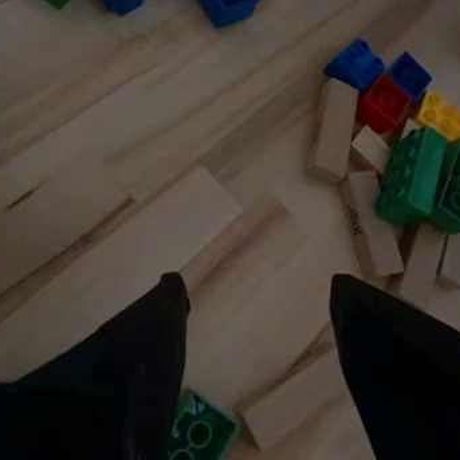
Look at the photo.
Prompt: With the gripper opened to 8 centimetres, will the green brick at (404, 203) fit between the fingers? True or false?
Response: true

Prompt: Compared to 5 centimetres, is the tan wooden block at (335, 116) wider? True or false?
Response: false

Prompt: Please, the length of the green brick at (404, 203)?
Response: 6.8 centimetres

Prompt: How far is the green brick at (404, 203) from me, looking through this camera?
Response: 28.1 centimetres

